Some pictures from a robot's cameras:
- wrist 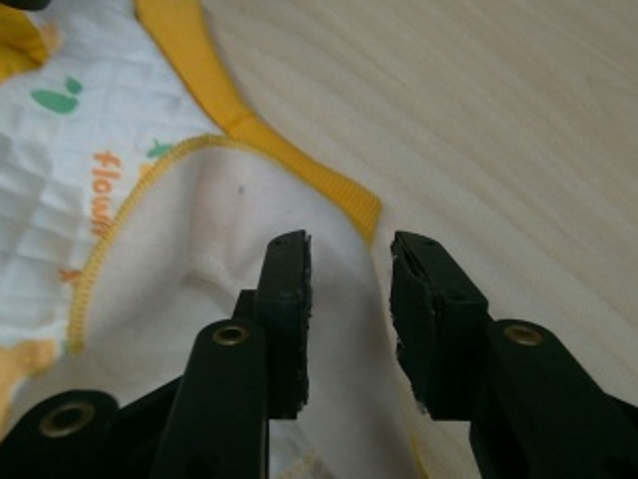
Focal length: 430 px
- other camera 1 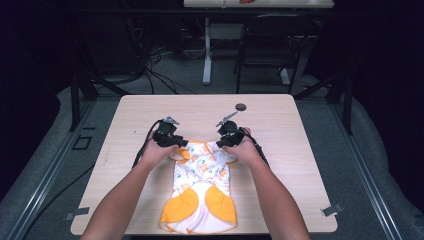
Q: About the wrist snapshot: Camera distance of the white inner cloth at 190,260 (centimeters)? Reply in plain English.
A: The range from the camera to the white inner cloth at 190,260 is 11.1cm.
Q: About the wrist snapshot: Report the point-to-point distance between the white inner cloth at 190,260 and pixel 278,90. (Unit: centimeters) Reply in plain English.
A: Going straight from the white inner cloth at 190,260 to pixel 278,90 covers 7.8cm.
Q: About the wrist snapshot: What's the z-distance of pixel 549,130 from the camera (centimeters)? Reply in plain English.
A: The depth of pixel 549,130 is 15.7cm.
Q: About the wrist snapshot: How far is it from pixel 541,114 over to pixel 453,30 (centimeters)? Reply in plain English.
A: The real-world distance between pixel 541,114 and pixel 453,30 is approximately 4.7cm.
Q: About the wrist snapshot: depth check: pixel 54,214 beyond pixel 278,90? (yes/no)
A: no
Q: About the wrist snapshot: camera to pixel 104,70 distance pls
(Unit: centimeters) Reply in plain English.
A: By my estimate, pixel 104,70 is 12.4cm from the camera.
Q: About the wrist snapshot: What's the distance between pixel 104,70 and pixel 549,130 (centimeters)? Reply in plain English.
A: The distance separating pixel 104,70 and pixel 549,130 is roughly 14.9cm.
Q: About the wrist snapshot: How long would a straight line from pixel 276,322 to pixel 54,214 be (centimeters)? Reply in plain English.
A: A straight line from pixel 276,322 to pixel 54,214 would be 6.8cm long.
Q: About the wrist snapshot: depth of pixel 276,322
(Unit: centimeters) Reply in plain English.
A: In camera coordinates, pixel 276,322 has a depth of 7.3cm.
